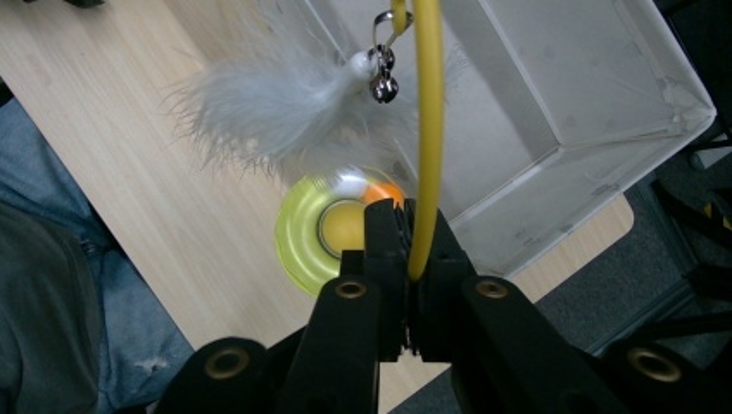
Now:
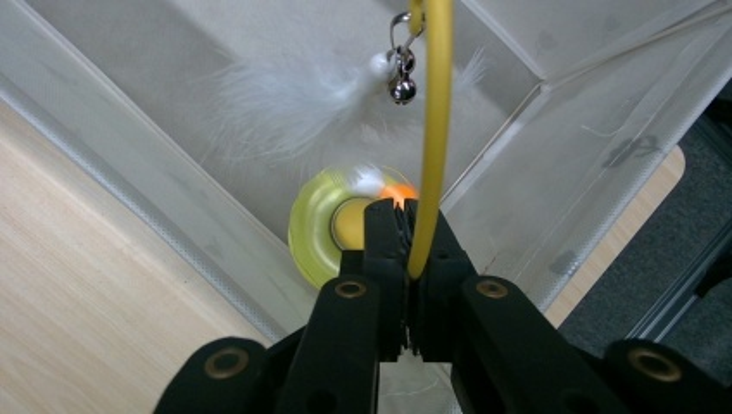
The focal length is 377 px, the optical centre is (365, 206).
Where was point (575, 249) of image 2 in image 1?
[573, 223]
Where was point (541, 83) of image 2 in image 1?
[558, 146]
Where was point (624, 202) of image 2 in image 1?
[598, 208]
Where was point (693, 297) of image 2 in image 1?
hidden
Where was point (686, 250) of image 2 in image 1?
[622, 311]
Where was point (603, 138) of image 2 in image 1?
[593, 182]
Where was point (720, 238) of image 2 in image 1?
[650, 309]
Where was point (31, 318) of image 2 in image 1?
[198, 205]
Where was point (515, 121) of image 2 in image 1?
[537, 165]
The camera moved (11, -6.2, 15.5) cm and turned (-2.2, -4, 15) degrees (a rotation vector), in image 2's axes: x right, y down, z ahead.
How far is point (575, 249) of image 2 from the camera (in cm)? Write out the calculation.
In image 1: (573, 223)
Lens distortion: small
Corrected for the turn = (573, 223) rotated by (2.2, 4, -15) degrees = (604, 149)
Parallax in y = 149 − 249 = -100 px
Pixels from centre = 149 − 206 = -57 px
Depth = (focal length × move down − pixels from centre × move ahead) / parallax = (377 × (-6.2) − (-57) × 15.5) / (-100) = (-2337.4 − (-883.5)) / (-100) = -1453.9 / (-100) = 14.5 cm
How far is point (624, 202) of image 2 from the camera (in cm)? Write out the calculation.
In image 1: (598, 208)
Lens distortion: small
Corrected for the turn = (598, 208) rotated by (2.2, 4, -15) degrees = (627, 126)
Parallax in y = 126 − 202 = -76 px
Pixels from centre = 126 − 206 = -80 px
Depth = (focal length × move down − pixels from centre × move ahead) / parallax = (377 × (-6.2) − (-80) × 15.5) / (-76) = (-2337.4 − (-1240)) / (-76) = -1097.4 / (-76) = 14.4 cm
